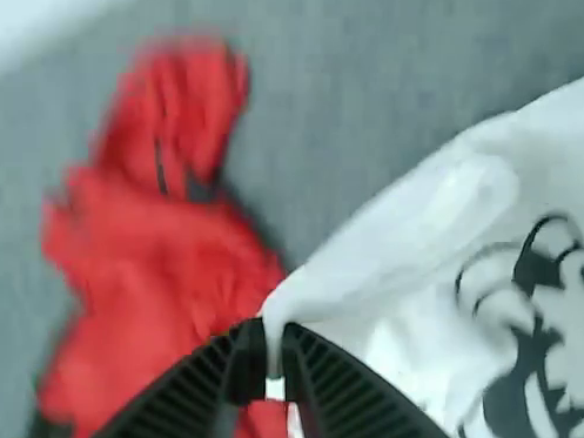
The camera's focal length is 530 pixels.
[request] Does the spot at pixel column 127, row 132 or the spot at pixel column 216, row 290 sit farther from the camera?
[A] the spot at pixel column 216, row 290
[B] the spot at pixel column 127, row 132
[reply] B
[request] What depth does the camera see the red shirt near column 152, row 242 at?
[A] 95 cm
[B] 56 cm
[C] 33 cm
[reply] C
[request] Could you estimate how far the spot at pixel column 354, row 403 is from the camera?
[A] 10 cm
[B] 20 cm
[C] 41 cm
[D] 5 cm
[reply] A
